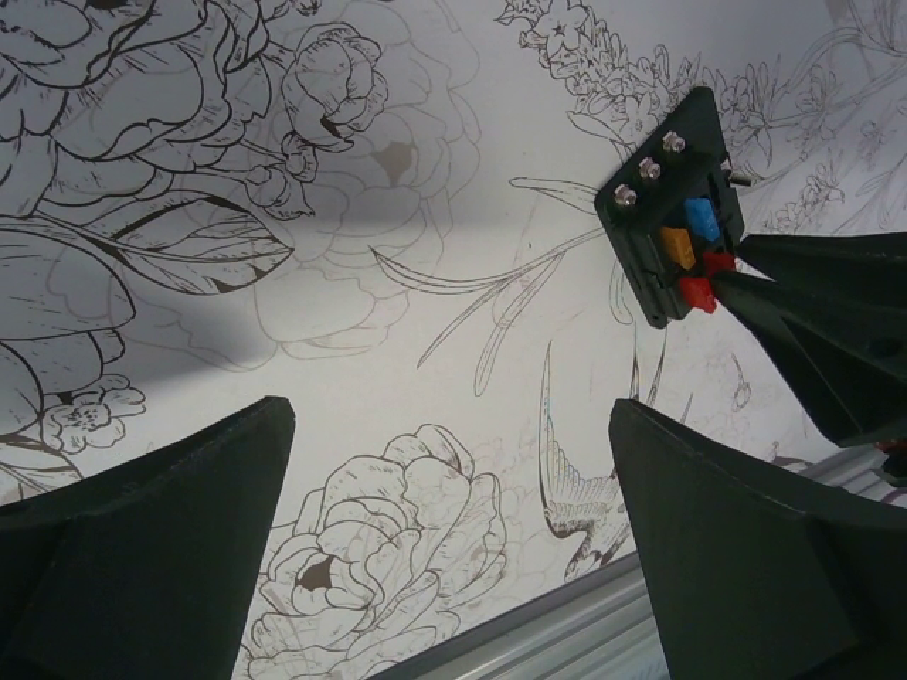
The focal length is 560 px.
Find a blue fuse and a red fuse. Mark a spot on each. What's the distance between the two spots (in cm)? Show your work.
Blue fuse: pixel (700, 213), depth ≈ 21.4 cm
Red fuse: pixel (697, 293), depth ≈ 22.9 cm
Gap in the image plane ≈ 3.1 cm
Depth gap = 22.9 - 21.4 = 1.5 cm
Straight-line distance = √(gap in the image plane² + depth gap²) = √(3.1² + 1.5²) = 3.4 cm
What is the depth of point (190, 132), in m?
0.14
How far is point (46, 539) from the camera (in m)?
0.06
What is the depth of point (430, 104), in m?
0.17
